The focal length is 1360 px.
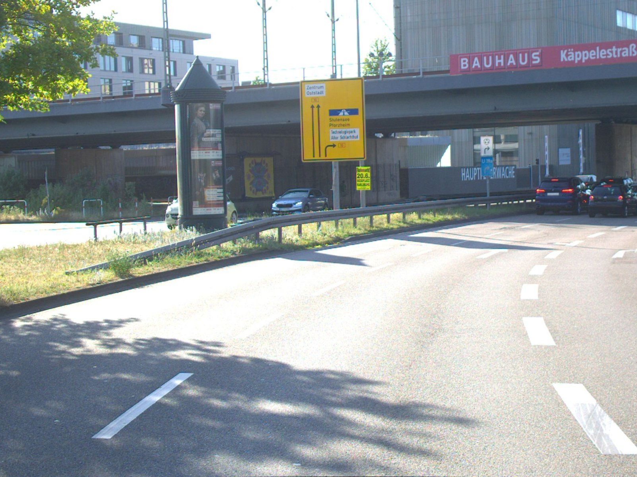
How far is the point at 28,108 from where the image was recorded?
23.9 metres

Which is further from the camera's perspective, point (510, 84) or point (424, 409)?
point (510, 84)

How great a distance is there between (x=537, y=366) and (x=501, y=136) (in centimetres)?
5038

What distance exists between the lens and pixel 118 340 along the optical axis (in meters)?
14.9

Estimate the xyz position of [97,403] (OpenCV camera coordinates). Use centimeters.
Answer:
(-167, 124, 1036)

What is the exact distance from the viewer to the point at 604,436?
362 inches

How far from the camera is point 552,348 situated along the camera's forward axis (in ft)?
47.5

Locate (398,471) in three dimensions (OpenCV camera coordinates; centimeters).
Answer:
(48, 137, 810)

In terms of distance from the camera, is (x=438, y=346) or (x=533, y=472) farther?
(x=438, y=346)

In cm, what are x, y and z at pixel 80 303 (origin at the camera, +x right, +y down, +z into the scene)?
(-338, 92, 1943)

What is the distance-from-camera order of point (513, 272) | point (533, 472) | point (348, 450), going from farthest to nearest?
point (513, 272)
point (348, 450)
point (533, 472)

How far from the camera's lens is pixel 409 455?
851cm

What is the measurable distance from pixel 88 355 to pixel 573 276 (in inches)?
565

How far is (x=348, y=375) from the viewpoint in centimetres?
1222

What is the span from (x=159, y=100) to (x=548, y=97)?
78.9 ft

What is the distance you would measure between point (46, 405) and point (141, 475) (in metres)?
2.67

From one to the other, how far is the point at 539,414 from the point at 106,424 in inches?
126

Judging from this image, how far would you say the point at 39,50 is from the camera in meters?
20.6

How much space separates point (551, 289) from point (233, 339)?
356 inches

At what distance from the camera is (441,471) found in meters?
8.09

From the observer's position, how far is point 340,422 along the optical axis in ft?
31.8

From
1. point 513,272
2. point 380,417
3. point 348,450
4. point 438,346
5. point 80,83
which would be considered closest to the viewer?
point 348,450
